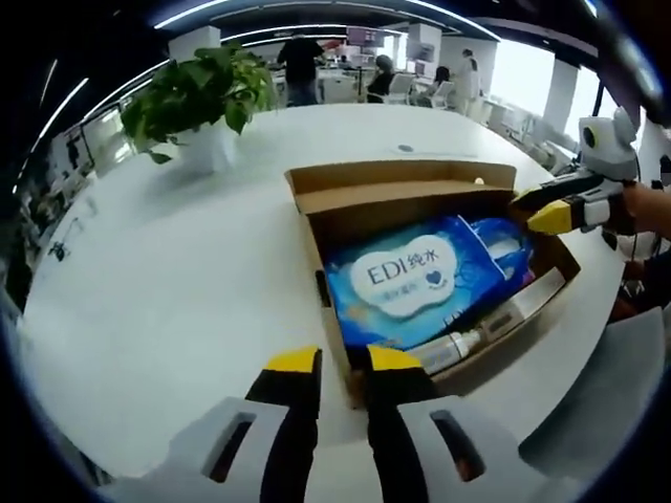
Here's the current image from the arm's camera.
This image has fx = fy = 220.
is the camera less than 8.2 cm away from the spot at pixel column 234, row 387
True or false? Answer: false
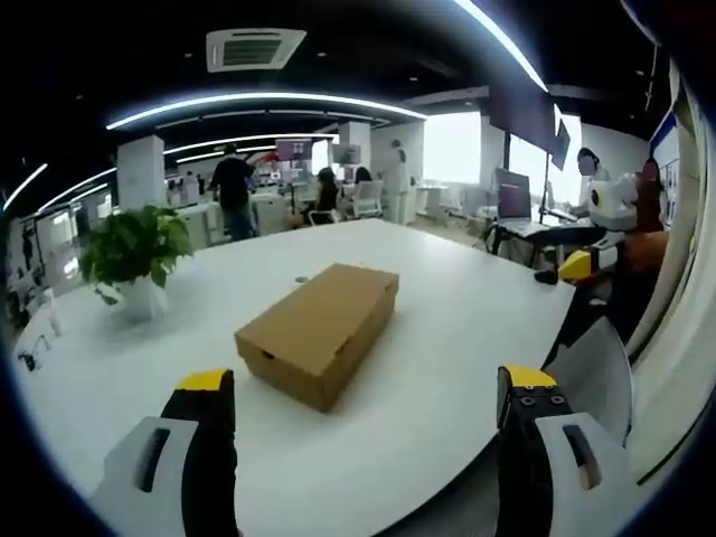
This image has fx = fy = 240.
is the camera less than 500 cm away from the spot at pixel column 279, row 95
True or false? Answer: true
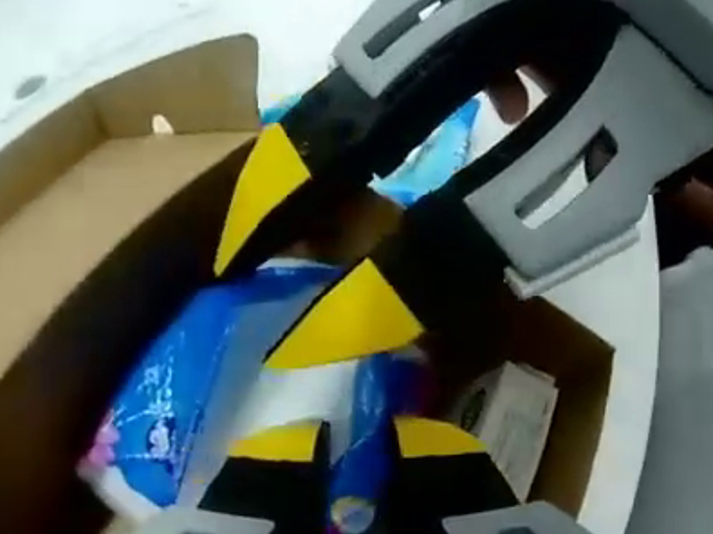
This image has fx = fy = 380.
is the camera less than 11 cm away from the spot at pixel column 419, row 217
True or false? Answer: true
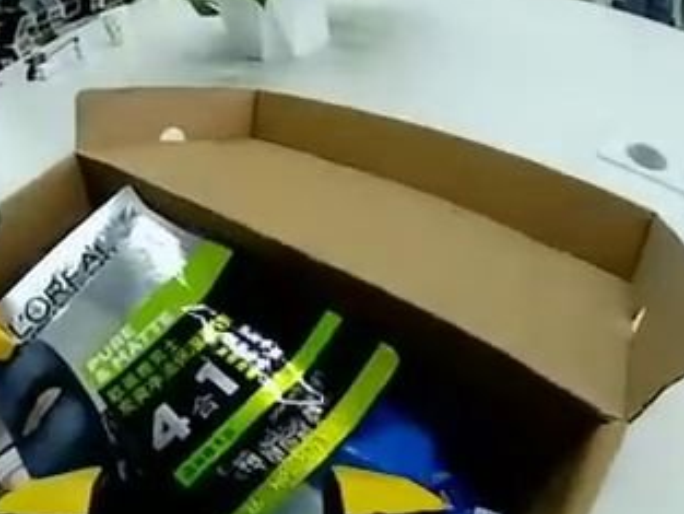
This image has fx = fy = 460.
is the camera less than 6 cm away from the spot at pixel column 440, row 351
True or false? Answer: false
